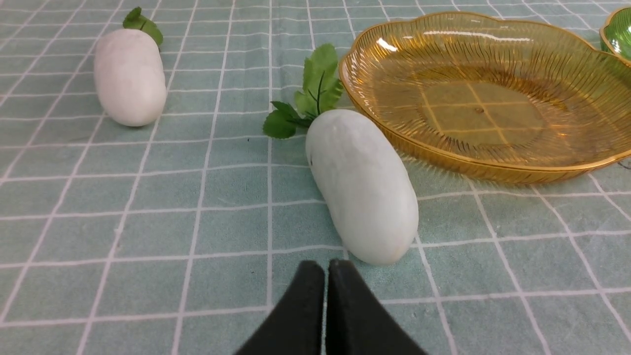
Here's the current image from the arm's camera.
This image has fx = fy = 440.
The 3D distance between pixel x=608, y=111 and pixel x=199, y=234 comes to 33.9cm.
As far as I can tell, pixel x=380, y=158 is 25.9cm from the camera.
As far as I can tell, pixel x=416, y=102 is 39.1cm from the camera.
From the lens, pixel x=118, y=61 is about 34.8cm away.
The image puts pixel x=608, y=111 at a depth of 36.9cm.
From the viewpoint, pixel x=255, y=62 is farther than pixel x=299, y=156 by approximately 11.8cm.
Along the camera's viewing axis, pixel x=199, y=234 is 28.1cm out.
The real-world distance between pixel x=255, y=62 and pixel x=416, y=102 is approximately 17.2cm.
